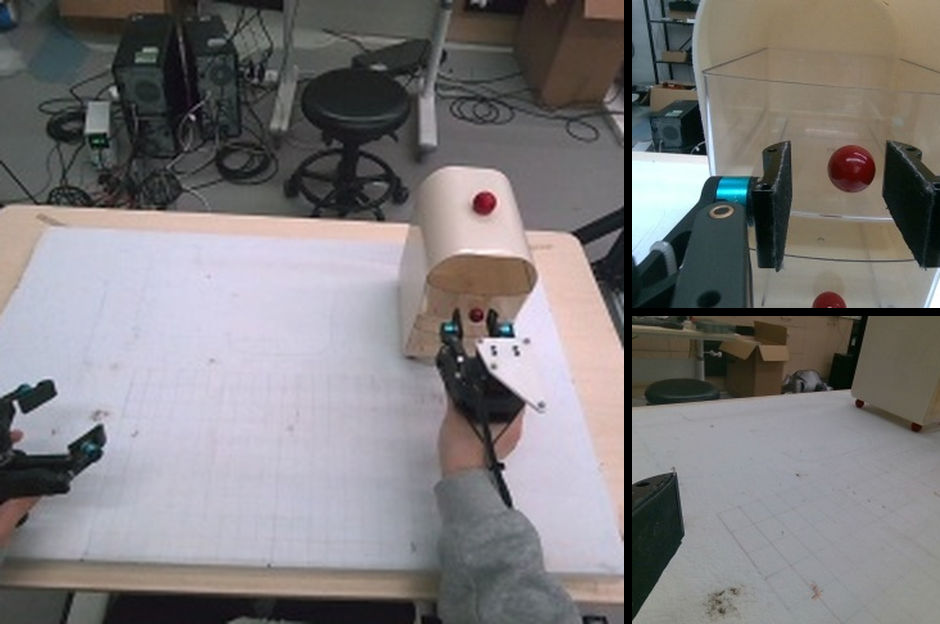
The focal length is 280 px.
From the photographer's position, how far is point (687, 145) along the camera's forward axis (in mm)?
1758

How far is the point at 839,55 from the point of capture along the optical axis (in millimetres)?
249

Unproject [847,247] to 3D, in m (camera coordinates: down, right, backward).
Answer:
(0.079, 0.052, -0.232)

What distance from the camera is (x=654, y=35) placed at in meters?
3.037

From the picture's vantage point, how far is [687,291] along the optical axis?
47 mm

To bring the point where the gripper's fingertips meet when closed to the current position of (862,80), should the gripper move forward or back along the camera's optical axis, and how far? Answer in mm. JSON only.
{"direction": "forward", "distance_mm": 141}

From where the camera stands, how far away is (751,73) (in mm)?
207

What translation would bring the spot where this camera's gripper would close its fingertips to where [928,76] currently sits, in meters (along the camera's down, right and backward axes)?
(-0.057, 0.075, -0.063)

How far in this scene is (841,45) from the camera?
0.245m

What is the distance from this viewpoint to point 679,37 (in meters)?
3.088

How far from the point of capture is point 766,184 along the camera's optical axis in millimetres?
77

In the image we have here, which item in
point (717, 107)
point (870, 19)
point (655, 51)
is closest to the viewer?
point (717, 107)

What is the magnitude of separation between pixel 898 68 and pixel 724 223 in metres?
0.224

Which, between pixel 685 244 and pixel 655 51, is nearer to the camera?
pixel 685 244

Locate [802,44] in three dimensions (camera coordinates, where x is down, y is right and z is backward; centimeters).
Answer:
(-9.8, 1.5, -24.9)

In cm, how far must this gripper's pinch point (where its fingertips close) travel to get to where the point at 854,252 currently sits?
14.2

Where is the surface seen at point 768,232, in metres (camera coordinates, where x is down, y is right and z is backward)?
(0.022, -0.005, -0.077)

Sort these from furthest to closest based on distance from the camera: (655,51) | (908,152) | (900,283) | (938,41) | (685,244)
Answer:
(655,51) → (900,283) → (938,41) → (908,152) → (685,244)

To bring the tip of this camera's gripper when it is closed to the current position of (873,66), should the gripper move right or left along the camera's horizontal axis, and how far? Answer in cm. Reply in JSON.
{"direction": "right", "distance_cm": 6.1}

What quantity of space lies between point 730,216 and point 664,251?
0.017 metres

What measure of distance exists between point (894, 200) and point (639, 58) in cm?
356.1

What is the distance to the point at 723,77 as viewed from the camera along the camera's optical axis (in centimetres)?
13.2

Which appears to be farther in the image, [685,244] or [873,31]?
[873,31]

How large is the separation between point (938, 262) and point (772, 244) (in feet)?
0.155

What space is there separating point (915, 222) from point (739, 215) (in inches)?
2.03

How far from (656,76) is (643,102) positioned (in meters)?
0.320

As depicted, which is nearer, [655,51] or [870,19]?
[870,19]
